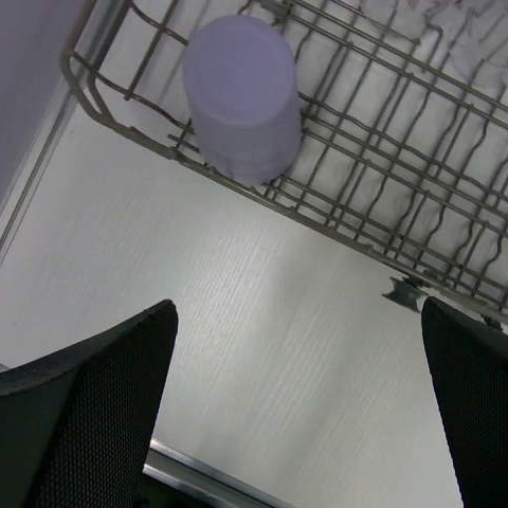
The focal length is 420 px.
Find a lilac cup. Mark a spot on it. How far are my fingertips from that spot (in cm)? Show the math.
Where the fingertips would meet: pixel (295, 308), depth: about 14.9 cm
Lilac cup: pixel (238, 62), depth: about 21.9 cm
Forward = object depth - fingertip depth = 21.9 - 14.9 = 7.0 cm
Right of the fingertips: about -3.1 cm
Down from the fingertips: about -12.1 cm
Straight-line distance = sqrt(forward^2 + right^2 + down^2) = sqrt(7.0^2 + (-3.1)^2 + (-12.1)^2) = 14.3 cm
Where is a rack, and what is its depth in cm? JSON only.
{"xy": [440, 177], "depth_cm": 36.3}
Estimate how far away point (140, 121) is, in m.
0.361
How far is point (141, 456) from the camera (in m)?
0.116
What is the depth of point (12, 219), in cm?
37.1
